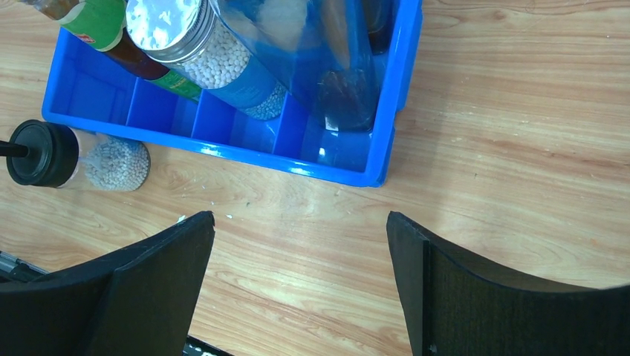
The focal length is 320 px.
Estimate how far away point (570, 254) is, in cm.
24.3
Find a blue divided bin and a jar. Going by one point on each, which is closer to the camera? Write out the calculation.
Blue divided bin: at (99, 100), depth ≈ 35.9 cm
Jar: at (62, 157), depth ≈ 28.5 cm
Compare the depths: 28.5 < 35.9
Closer: jar
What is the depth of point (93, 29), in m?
0.214
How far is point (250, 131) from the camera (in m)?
0.337
